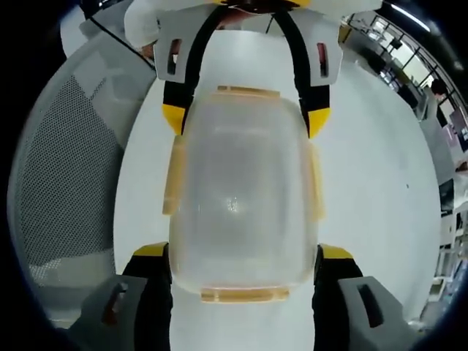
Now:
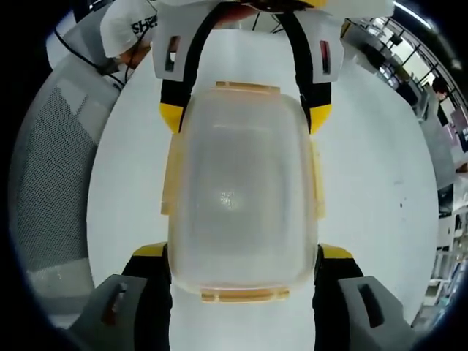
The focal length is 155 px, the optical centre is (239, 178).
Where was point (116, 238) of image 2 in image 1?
[160, 208]
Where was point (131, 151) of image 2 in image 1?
hidden
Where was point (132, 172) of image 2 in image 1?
hidden
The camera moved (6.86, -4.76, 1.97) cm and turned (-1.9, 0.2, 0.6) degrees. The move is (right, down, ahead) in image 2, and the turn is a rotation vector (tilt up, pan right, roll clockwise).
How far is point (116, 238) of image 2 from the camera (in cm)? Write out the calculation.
In image 1: (160, 208)
Lens distortion: too large to triangulate
Depth ≈ 14.7 cm
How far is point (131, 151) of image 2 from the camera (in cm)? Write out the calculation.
In image 1: hidden, so can't triangulate
Depth ≈ 17.8 cm
